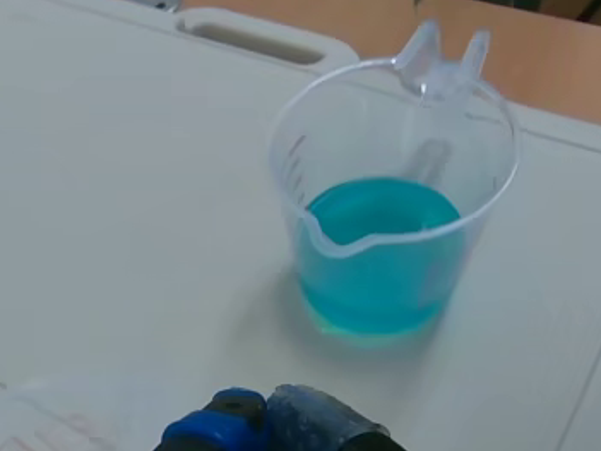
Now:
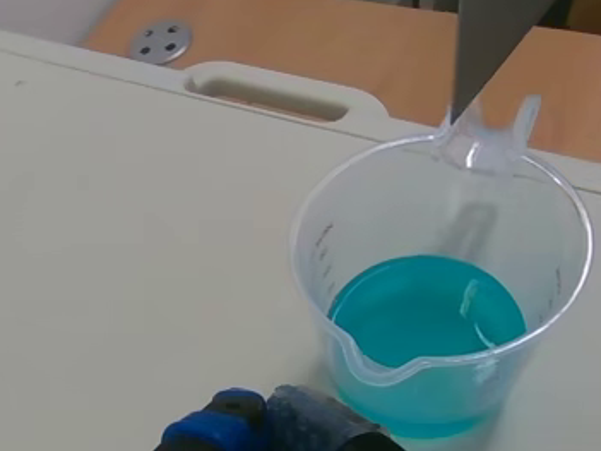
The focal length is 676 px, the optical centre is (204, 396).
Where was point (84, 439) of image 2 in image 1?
[74, 332]
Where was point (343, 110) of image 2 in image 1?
[319, 56]
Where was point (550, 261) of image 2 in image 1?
[489, 173]
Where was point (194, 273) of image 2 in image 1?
[179, 192]
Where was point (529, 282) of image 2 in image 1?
[473, 195]
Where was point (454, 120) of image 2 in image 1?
[414, 47]
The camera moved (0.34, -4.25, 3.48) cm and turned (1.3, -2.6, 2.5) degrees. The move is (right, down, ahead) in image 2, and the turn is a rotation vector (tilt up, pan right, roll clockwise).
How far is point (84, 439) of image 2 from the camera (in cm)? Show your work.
Match in image 1: (74, 332)
Lens distortion: small
With the camera's turn undone = (74, 332) rotated by (-1.3, 2.6, -2.5) degrees = (103, 353)
Shift in y = 353 - 439 = -86 px
Pixels from centre = 353 - 396 = -43 px
Depth = (focal length * move down - pixels from centre * move ahead) / shift = (676 * (-4.25) - (-43) * 3.48) / (-86) = (-2873 - (-149.64)) / (-86) = -2723.36 / (-86) = 31.7 cm
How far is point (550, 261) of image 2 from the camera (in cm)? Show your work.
Match in image 1: (489, 173)
Lens distortion: small
With the camera's turn undone = (489, 173) rotated by (-1.3, 2.6, -2.5) degrees = (514, 173)
Shift in y = 173 - 261 = -88 px
Pixels from centre = 173 - 396 = -223 px
Depth = (focal length * move down - pixels from centre * move ahead) / shift = (676 * (-4.25) - (-223) * 3.48) / (-88) = (-2873 - (-776.04)) / (-88) = -2096.96 / (-88) = 23.8 cm
